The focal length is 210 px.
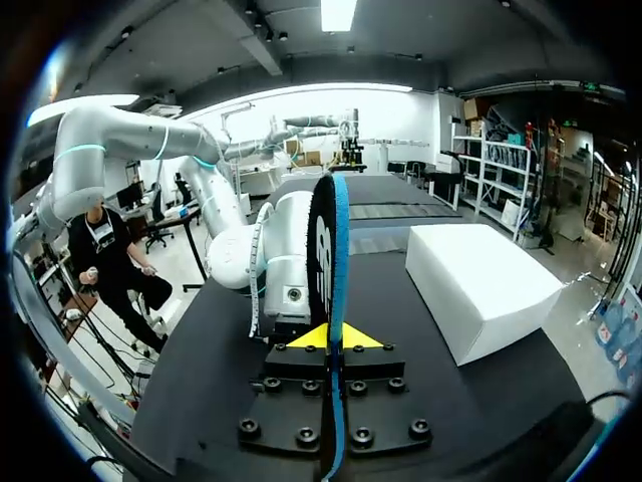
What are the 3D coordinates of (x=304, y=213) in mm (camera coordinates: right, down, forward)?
(-45, -48, 298)

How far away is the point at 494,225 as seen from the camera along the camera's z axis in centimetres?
280.0

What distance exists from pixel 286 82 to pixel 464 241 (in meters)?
4.619

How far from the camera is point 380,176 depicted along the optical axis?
227.0cm

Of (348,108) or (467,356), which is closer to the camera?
(467,356)

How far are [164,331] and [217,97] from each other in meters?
4.636

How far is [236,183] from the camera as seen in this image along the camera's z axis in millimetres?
1749

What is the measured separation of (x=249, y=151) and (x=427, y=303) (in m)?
1.593

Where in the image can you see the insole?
[326,252]

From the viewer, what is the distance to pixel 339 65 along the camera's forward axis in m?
3.141

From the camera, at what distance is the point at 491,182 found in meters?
2.802

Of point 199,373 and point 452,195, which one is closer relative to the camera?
point 199,373

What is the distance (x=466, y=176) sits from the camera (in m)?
3.431

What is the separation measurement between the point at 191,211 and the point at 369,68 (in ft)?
13.833

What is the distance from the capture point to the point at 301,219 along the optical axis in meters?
0.295

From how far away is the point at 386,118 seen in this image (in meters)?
3.593

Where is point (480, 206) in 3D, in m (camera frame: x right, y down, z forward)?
(2.680, -0.754, 3.184)
